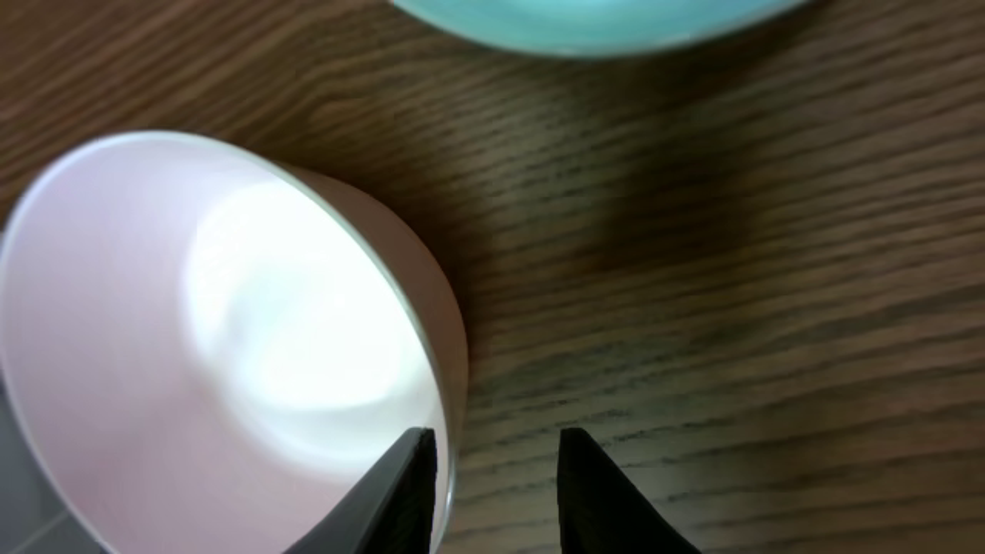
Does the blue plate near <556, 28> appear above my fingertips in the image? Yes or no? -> yes
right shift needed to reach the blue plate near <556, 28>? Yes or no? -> yes
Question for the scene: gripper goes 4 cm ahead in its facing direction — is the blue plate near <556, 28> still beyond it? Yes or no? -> yes
